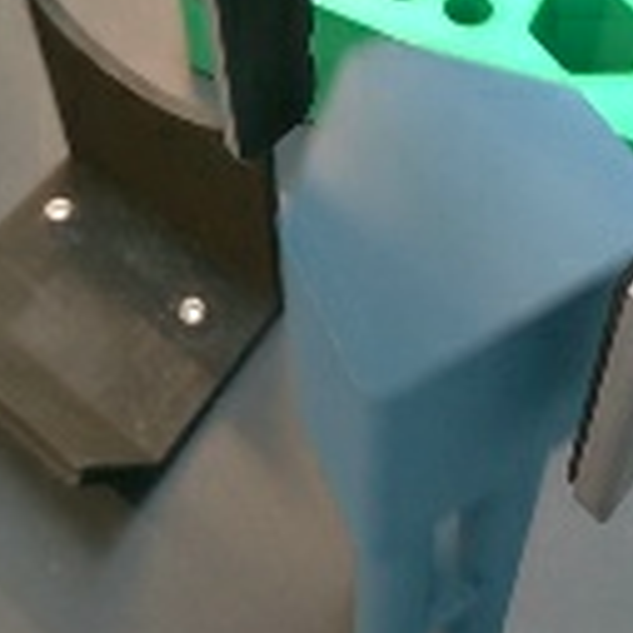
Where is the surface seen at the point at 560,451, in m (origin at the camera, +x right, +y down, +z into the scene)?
(0.091, 0.038, 0.282)

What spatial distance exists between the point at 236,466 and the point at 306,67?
0.490 feet

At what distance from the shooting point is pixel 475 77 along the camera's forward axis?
0.490ft

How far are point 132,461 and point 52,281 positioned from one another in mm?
86

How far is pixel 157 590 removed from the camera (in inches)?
10.40

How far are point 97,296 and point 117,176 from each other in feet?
0.152

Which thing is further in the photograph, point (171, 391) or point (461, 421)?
point (171, 391)

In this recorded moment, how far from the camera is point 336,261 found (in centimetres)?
12.8

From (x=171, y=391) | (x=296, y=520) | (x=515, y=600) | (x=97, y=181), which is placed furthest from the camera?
(x=97, y=181)

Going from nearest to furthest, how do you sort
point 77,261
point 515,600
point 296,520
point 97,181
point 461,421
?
point 461,421, point 515,600, point 296,520, point 77,261, point 97,181

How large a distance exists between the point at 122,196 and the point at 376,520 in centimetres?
23.9

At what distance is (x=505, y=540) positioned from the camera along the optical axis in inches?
7.46

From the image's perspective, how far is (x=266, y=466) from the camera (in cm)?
28.7

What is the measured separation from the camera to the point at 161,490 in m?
0.284

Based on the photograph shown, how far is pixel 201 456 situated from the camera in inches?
11.45

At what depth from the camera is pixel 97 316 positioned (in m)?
0.318

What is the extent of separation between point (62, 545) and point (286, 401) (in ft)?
0.292

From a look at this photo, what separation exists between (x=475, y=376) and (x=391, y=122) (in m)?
0.041

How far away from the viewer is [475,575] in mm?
199

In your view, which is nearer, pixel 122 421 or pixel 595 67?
pixel 122 421

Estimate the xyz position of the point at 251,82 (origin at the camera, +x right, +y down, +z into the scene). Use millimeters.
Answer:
(-12, -34, 158)

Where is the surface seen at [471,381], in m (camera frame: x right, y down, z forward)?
(0.025, 0.008, 0.124)
